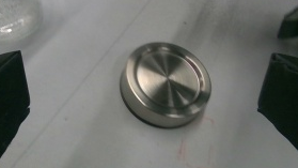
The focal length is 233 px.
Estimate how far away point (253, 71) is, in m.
0.235
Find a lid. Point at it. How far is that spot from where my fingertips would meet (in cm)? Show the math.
Where the fingertips would meet: pixel (139, 71), depth ≈ 10.8 cm
Lid: pixel (166, 84), depth ≈ 18.2 cm
Ahead = object depth − fingertip depth = 18.2 − 10.8 = 7.4 cm
Right of the fingertips ≈ 2.5 cm
Down from the fingertips ≈ 0.7 cm
Total distance = √(ahead² + right² + down²) = √(7.4² + 2.5² + 0.7²) = 7.8 cm
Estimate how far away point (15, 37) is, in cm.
20.1
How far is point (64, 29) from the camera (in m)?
0.217
